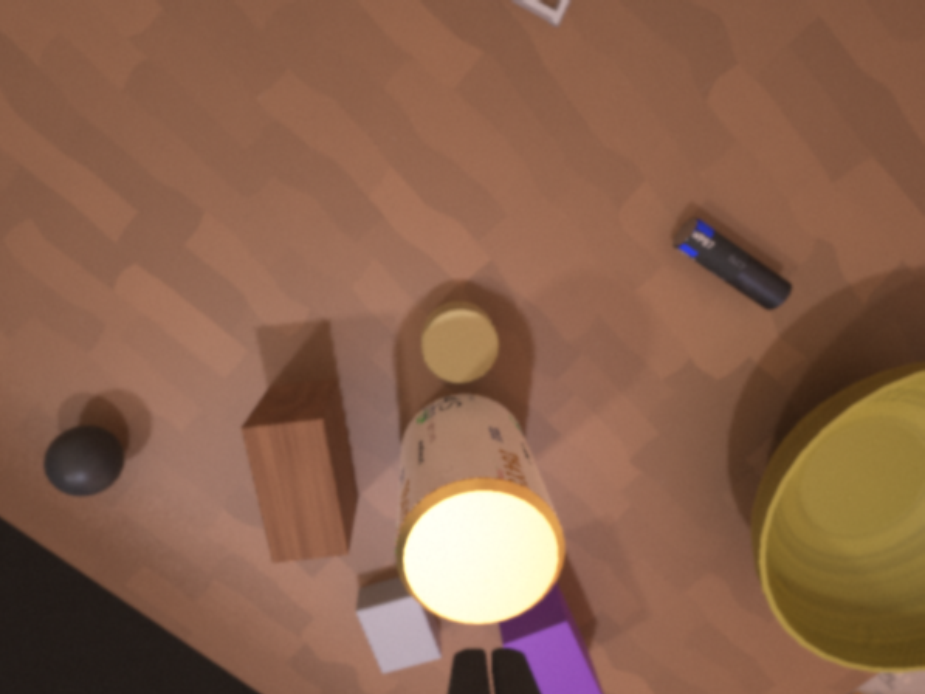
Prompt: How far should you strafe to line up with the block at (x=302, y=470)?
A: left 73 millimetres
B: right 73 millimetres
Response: A

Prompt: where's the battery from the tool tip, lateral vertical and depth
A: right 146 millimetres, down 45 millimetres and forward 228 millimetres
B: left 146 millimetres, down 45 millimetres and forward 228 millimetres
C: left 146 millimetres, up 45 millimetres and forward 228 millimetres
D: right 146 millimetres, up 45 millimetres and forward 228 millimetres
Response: D

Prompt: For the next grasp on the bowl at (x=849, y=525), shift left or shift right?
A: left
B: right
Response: B

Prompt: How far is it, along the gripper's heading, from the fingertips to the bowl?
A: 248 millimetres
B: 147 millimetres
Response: A

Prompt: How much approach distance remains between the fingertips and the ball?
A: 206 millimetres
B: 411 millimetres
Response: A

